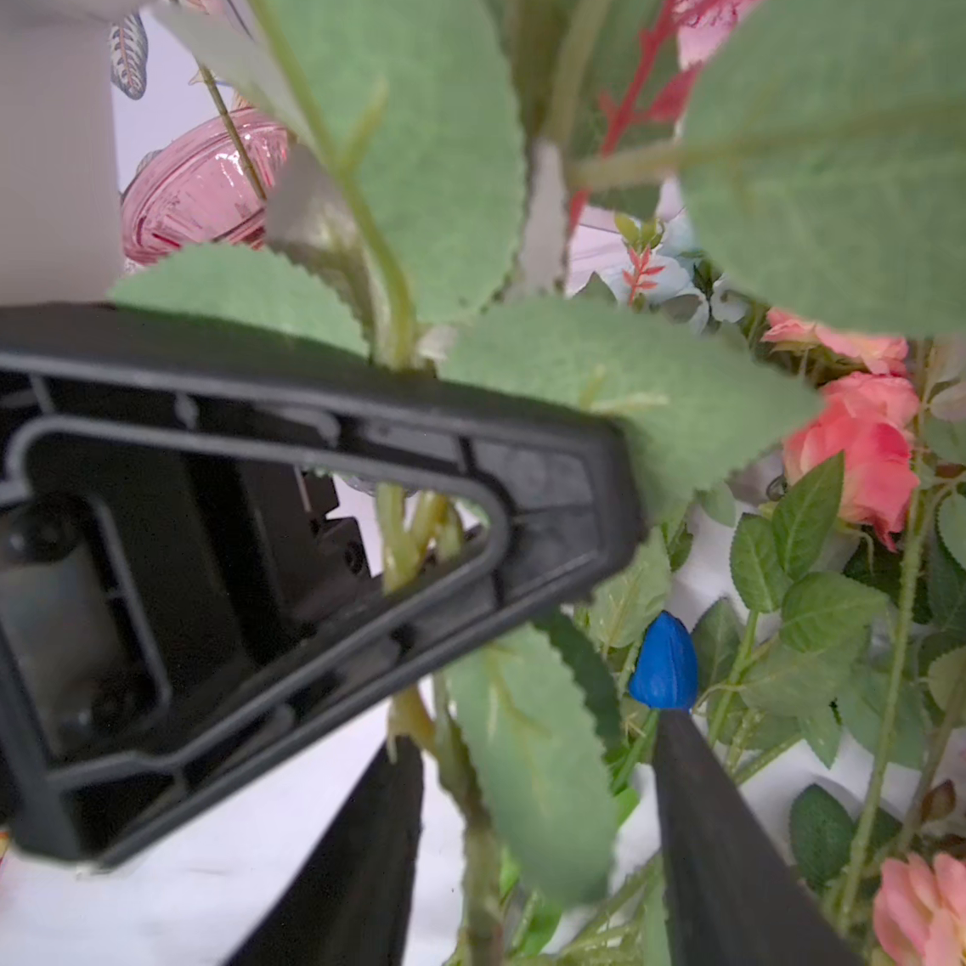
Horizontally, the deep blue tulip near [663, 687] is offset from the gripper to the right.
Horizontally, the pink bloom near [957, 914] is offset from the gripper to the right.
The approach-axis offset between the TCP and the pink bloom near [957, 914] is 4 centimeters.
